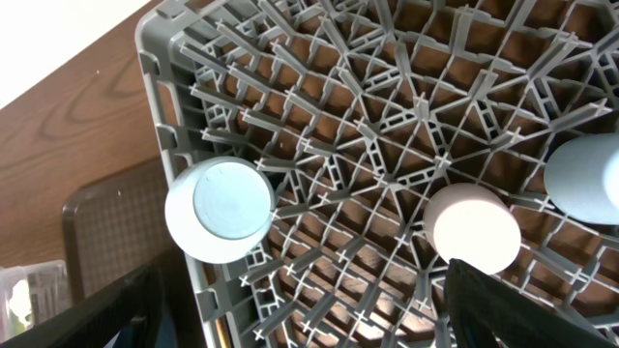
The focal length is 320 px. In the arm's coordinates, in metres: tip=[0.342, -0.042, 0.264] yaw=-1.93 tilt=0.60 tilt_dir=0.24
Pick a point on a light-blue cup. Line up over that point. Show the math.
Light-blue cup: pixel (581, 174)
Where the gripper would land: (396, 218)
Gap right in the picture ≈ 0.138 m
Gap up in the picture ≈ 0.043 m
Picture right, in the arm's axes = (cos(yaw), sin(yaw)) = (cos(-1.93), sin(-1.93)) = (-0.352, -0.936)
Picture up, in the arm's axes = (-sin(yaw), cos(yaw)) = (0.936, -0.352)
Move = gap right × picture right + gap up × picture up = 0.138 × (-0.352, -0.936) + 0.043 × (0.936, -0.352) = (-0.008, -0.144) m
New position = tip + move = (0.342, -0.042) + (-0.008, -0.144) = (0.334, -0.186) m
Distance to move = √((-0.008)² + (-0.144)²) = 0.144 m
Lined up before moving (within 0.02 m)? 0.144 ≥ 0.02, so no
